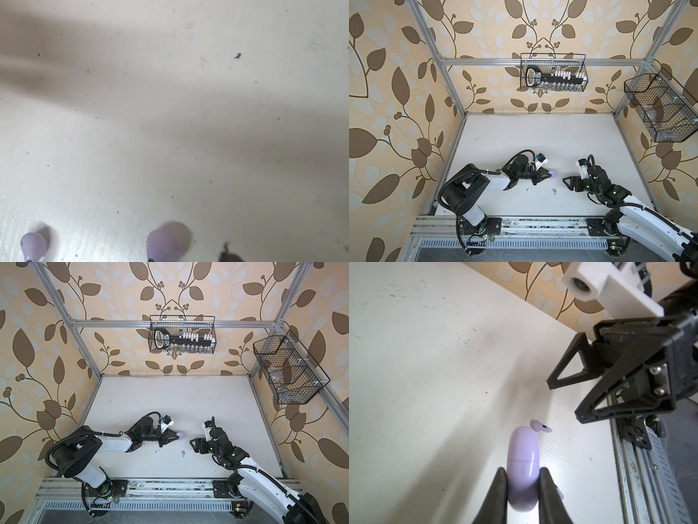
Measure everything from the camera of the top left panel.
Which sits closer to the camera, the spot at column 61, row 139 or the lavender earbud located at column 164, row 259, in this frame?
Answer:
the lavender earbud located at column 164, row 259
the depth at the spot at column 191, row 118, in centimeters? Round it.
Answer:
17 centimeters
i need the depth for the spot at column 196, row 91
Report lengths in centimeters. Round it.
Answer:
17 centimeters
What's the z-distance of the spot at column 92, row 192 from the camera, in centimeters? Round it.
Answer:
18 centimeters
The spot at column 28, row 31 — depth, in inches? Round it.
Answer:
8 inches
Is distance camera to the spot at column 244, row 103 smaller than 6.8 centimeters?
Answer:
no
